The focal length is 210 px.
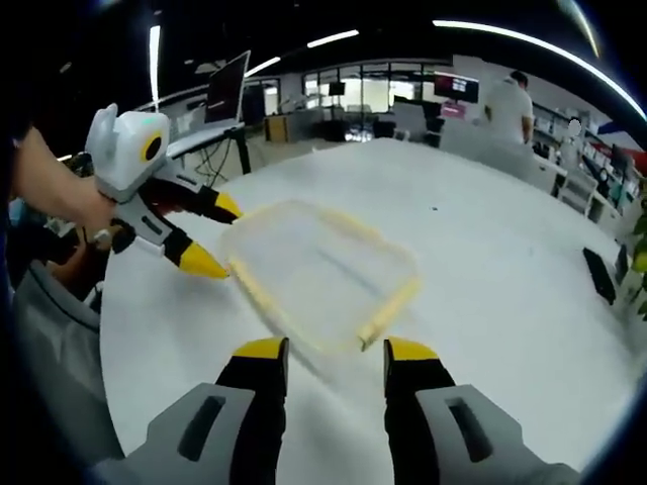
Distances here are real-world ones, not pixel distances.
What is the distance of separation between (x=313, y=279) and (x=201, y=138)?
21.59 inches

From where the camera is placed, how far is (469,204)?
1.244 feet

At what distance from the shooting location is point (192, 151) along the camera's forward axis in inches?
17.66

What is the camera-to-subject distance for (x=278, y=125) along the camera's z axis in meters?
4.245

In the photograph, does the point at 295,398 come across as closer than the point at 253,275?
Yes

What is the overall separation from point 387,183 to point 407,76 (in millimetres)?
5116

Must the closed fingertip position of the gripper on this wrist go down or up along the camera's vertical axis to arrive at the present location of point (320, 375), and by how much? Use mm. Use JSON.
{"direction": "down", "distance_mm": 52}

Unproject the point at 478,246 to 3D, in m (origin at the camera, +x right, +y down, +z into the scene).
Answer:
(0.224, 0.000, 0.273)

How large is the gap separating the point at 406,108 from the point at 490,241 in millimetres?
2537

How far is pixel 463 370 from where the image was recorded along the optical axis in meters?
0.141

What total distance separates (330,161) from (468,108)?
3.073 metres

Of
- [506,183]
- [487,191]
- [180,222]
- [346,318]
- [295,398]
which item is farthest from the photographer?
[506,183]

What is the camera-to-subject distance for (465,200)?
394mm

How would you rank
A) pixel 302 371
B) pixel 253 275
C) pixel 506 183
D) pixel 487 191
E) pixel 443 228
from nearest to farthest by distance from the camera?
1. pixel 302 371
2. pixel 253 275
3. pixel 443 228
4. pixel 487 191
5. pixel 506 183

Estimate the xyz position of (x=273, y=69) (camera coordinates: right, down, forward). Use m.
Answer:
(-1.516, -4.576, 3.995)

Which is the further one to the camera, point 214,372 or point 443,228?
point 443,228

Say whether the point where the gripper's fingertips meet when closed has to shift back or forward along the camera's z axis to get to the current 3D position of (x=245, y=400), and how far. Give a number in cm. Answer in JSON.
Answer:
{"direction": "back", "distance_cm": 7.8}

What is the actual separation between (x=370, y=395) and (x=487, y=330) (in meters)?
0.138

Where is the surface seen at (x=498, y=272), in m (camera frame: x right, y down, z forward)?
(0.229, 0.036, 0.227)

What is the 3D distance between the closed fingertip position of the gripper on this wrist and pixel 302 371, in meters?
0.069

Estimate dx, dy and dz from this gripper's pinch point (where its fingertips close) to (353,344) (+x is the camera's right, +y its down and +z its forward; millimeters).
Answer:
(8, 32, 48)

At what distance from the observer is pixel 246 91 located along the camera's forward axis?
157.69 inches

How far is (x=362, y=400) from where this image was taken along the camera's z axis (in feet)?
0.441

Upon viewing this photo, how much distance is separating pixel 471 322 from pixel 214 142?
68.4 cm

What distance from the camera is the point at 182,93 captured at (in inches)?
127.95

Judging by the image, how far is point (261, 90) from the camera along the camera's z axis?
13.795 feet

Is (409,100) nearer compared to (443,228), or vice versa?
(443,228)
